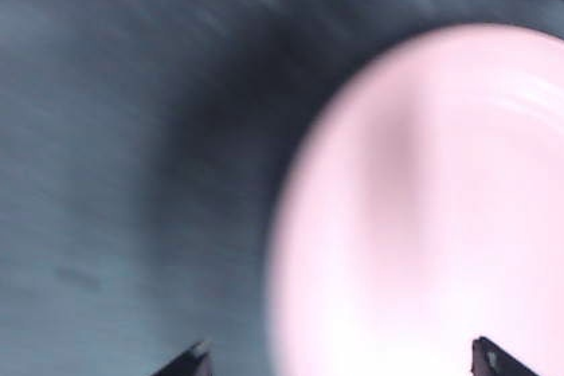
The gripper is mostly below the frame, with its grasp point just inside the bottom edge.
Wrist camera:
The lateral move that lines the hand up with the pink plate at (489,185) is 6 centimeters to the right.
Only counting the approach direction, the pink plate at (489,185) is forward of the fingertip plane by 14 centimeters.
